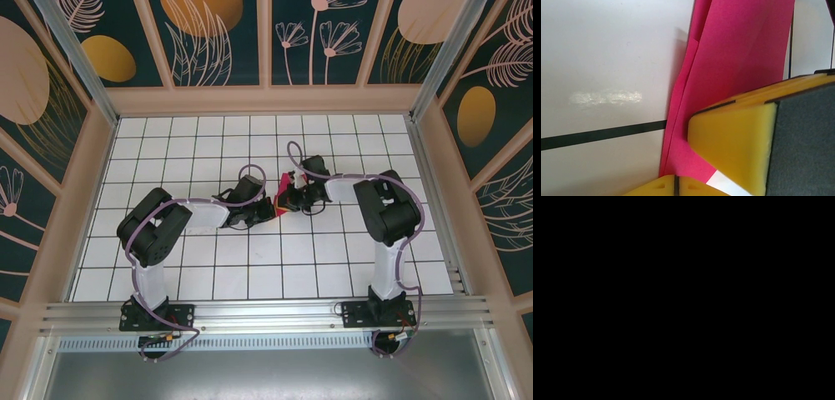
Is the paper at pixel (735, 48) within 3 cm of the gripper's line of approach? Write 1 for yes and 0 for no.

0

Along the approach axis only, how far from the fingertips to the paper at pixel (735, 48)? Measure in centimetres. Digits only.

4.9

